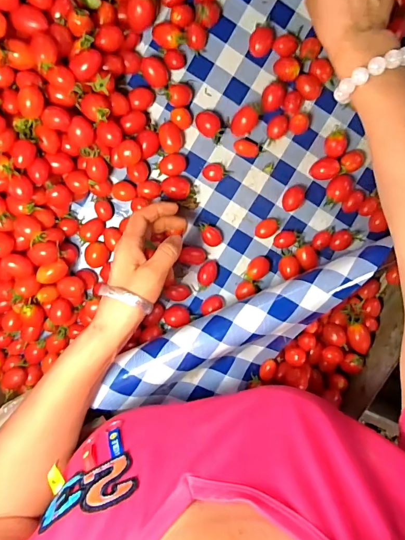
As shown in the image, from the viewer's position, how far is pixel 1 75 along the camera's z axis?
35.4 cm

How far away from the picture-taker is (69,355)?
1.120 feet

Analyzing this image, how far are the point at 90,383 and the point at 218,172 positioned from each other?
0.265 metres

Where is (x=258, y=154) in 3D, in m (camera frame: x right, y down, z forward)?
(0.068, -0.140, 0.453)

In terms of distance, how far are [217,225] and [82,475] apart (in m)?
0.292

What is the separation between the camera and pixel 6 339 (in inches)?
17.90

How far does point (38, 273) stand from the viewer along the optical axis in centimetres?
41.4

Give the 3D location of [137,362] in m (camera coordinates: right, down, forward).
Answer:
(-0.067, 0.095, 0.394)

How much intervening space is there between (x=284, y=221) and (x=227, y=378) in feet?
0.662

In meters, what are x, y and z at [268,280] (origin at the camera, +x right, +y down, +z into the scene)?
(0.084, 0.012, 0.481)

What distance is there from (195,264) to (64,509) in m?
0.273

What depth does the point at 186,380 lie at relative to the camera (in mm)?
423

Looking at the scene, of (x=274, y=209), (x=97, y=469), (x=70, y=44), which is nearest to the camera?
(x=97, y=469)

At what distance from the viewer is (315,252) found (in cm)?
46.7

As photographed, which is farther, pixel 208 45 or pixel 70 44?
pixel 208 45

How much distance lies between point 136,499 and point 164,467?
29mm

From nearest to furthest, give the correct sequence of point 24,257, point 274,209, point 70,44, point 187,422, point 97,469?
point 97,469 < point 187,422 < point 70,44 < point 24,257 < point 274,209

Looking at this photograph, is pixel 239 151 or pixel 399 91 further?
pixel 239 151

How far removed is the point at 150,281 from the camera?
0.345 m

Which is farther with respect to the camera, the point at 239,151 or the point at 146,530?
the point at 239,151

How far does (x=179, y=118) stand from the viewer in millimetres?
422

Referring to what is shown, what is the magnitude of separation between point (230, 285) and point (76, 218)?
205 mm

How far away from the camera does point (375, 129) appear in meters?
0.337
